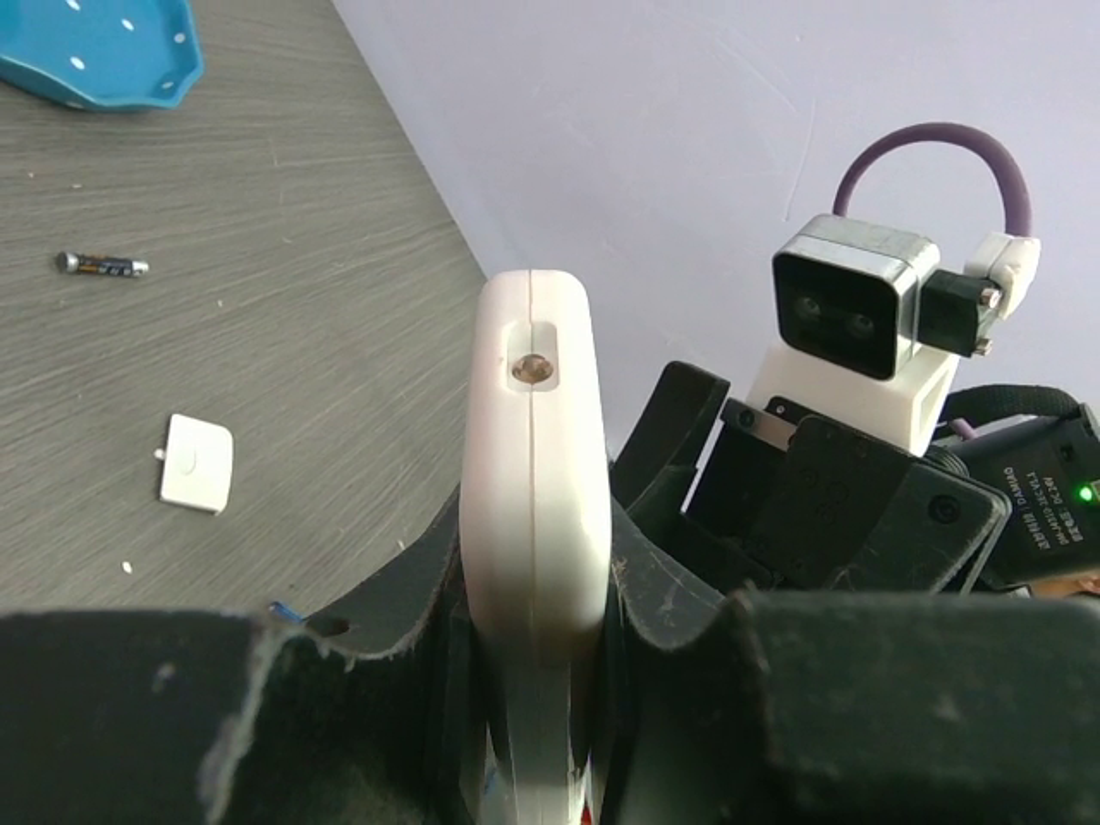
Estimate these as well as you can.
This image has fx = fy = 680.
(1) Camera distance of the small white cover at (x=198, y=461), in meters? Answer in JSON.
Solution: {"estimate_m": 0.349}
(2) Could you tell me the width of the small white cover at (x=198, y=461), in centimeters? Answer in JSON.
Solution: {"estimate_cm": 3.5}
